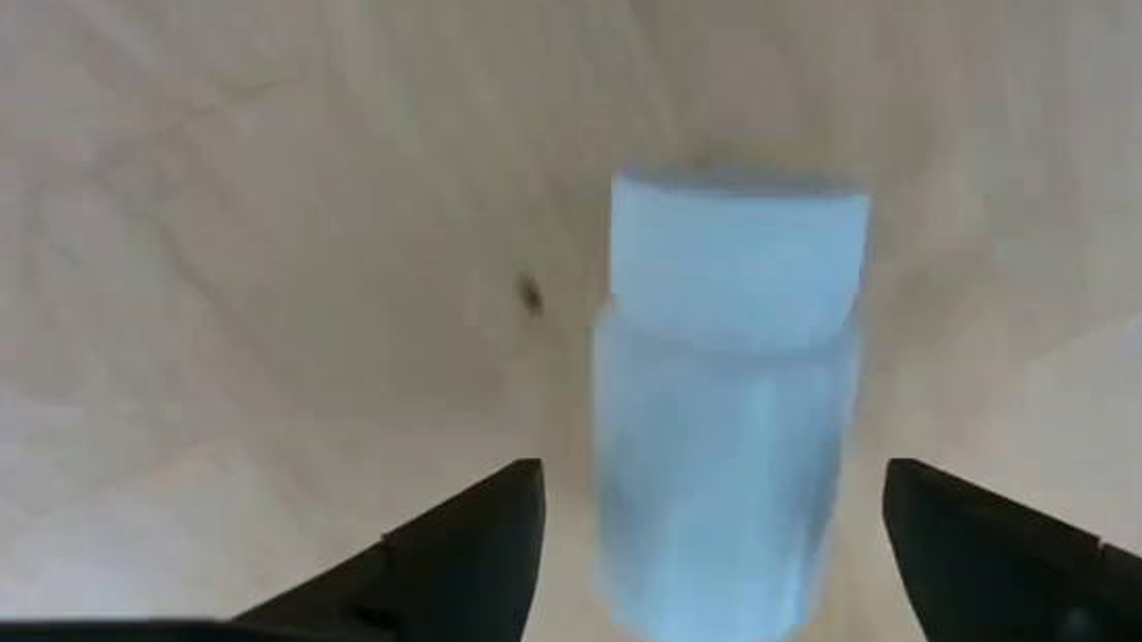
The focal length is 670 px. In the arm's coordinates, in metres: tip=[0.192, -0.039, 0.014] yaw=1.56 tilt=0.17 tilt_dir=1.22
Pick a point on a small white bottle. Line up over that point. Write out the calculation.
Small white bottle: at (727, 432)
Where the gripper would land: (712, 484)
Gap right in the picture ≈ 0.000 m
Gap up in the picture ≈ 0.014 m
Picture right, in the arm's axes = (cos(yaw), sin(yaw)) = (cos(1.56), sin(1.56)) = (0.011, 1.000)
Picture up, in the arm's axes = (-sin(yaw), cos(yaw)) = (-1.000, 0.011)
Move = gap right × picture right + gap up × picture up = 0.000 × (0.011, 1.000) + 0.014 × (-1.000, 0.011) = (-0.014, 0.000) m
Goal = tip + move = (0.192, -0.039) + (-0.014, 0.000) = (0.178, -0.039) m
Distance to move = √((-0.014)² + 0.000²) = 0.014 m
Already lined up (within 0.02 m)? 0.014 < 0.02, so yes
